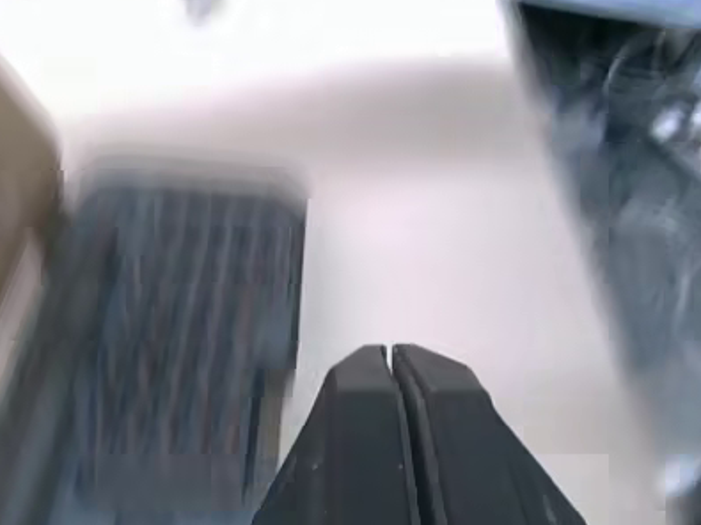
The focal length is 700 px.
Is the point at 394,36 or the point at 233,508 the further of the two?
the point at 394,36

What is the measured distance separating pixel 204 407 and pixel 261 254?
0.066m

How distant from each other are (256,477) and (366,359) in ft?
0.431

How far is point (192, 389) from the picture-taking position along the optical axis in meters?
0.222

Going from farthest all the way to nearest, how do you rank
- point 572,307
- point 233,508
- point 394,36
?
point 394,36, point 572,307, point 233,508

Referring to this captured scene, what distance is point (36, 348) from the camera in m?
0.227

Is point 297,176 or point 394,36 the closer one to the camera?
point 297,176

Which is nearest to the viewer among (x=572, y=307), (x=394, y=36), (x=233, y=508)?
(x=233, y=508)

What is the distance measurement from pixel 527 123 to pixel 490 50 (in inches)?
2.51

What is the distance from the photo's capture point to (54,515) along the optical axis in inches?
7.57

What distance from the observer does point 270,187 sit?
28.7 cm

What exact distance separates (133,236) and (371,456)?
0.697 ft

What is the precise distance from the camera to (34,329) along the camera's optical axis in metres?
0.232

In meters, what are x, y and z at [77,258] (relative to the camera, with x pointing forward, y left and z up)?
(0.252, 0.099, 0.002)

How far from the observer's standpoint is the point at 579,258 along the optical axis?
285 millimetres

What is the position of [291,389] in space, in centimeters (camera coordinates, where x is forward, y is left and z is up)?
(22.5, 1.9, -4.1)

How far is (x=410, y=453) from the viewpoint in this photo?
0.069 metres

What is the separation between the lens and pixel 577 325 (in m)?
0.261

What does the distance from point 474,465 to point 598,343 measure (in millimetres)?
205

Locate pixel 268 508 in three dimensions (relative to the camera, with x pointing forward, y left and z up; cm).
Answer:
(6.9, 0.8, -2.5)

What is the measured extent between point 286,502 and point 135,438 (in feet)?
0.515

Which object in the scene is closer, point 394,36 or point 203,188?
point 203,188

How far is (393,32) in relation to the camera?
385mm
